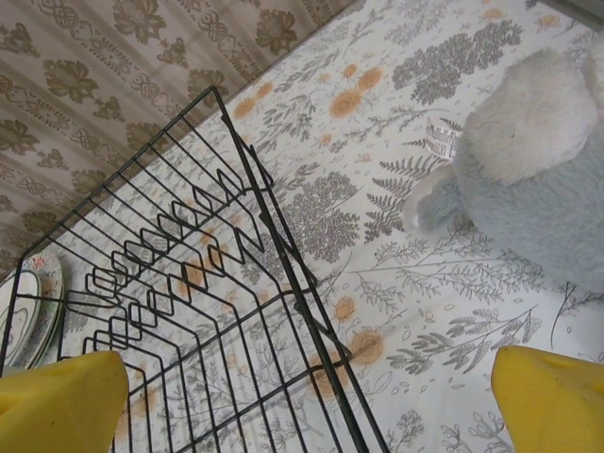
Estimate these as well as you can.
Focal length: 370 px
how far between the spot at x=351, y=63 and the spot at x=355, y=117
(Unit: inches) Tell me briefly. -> Best guess: 3.8 inches.
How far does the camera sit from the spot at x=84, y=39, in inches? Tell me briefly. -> It's about 19.7 inches away.
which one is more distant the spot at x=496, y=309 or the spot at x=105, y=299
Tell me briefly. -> The spot at x=105, y=299 is deeper.
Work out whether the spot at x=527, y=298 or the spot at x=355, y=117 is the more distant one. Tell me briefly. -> The spot at x=355, y=117, it's more distant.
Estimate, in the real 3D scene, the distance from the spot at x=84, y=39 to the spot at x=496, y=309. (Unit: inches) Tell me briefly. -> Around 23.4 inches.
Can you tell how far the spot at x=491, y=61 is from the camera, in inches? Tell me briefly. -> That's 14.3 inches.
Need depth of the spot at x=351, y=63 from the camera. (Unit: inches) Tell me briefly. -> Roughly 18.6 inches.
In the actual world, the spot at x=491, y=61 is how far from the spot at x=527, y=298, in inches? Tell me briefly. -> It's about 9.5 inches.
